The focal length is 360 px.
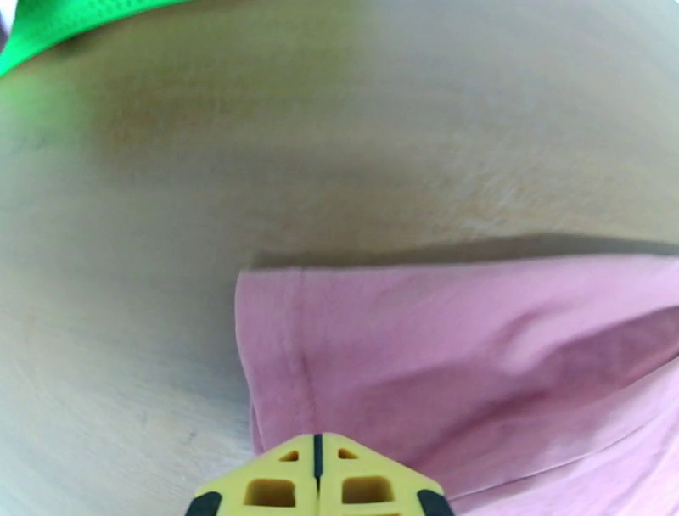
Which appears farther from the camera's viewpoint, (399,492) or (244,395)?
(244,395)

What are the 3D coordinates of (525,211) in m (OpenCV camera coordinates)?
(0.077, -0.021, 0.119)

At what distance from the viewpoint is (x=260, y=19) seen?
133 millimetres

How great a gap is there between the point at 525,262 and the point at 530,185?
31 mm

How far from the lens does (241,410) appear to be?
12.7cm

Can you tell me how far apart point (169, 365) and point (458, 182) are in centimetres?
13.2

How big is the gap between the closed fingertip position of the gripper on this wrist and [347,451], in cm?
1.4

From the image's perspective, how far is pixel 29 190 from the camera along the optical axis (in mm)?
144

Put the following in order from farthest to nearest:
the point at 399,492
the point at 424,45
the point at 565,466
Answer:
the point at 424,45 → the point at 565,466 → the point at 399,492

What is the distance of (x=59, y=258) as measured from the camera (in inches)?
5.46

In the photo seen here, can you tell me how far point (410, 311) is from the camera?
0.118 metres

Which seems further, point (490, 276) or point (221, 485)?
point (490, 276)

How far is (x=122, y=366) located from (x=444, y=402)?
0.431 ft

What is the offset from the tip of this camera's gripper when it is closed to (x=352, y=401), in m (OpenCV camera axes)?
(0.008, -0.002, 0.028)

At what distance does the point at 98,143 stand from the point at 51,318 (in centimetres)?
9.1

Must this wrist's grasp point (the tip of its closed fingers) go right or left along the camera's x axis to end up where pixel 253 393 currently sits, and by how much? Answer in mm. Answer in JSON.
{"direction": "left", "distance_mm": 28}

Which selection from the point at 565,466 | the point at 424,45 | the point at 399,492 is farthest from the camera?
the point at 424,45

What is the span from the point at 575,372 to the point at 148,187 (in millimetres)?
190

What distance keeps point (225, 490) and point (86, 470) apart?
0.148 metres

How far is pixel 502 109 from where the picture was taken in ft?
0.397

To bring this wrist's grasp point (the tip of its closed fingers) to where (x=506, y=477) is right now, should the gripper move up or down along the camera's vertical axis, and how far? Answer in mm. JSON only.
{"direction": "down", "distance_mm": 31}

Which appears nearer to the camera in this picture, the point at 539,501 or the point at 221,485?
the point at 221,485

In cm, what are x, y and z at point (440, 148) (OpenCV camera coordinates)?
(4.3, -4.5, 12.3)

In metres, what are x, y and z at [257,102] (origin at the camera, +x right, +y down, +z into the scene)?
(-0.027, -0.066, 0.131)

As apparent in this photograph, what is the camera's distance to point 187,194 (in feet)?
0.434

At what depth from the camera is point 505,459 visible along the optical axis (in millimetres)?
106

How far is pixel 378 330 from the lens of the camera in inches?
4.68
